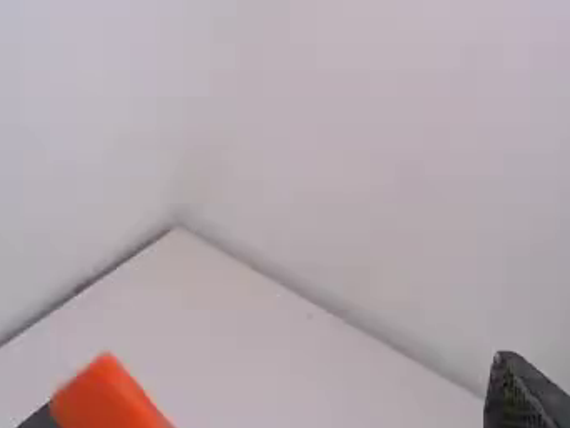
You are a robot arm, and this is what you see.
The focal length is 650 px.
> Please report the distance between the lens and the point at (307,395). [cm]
85.3 cm.
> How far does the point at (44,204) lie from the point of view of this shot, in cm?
69.7 cm.
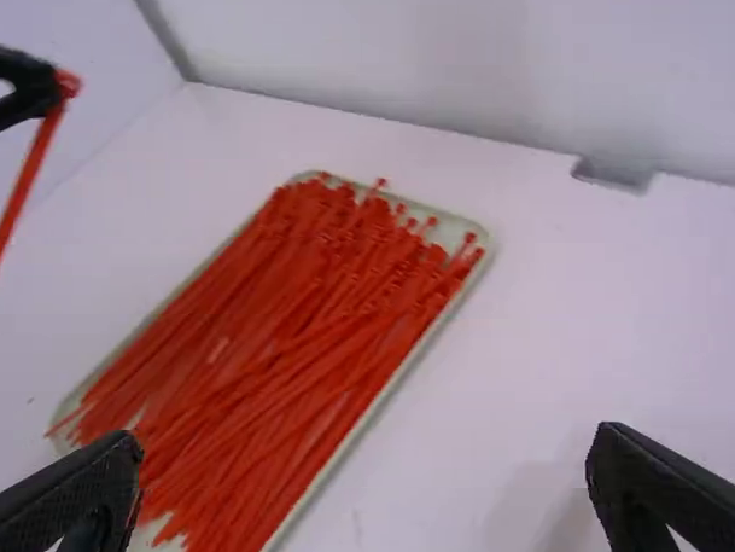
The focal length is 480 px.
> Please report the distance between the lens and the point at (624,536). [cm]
8.3 cm.
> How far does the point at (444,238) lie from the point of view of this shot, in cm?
43.3 cm.
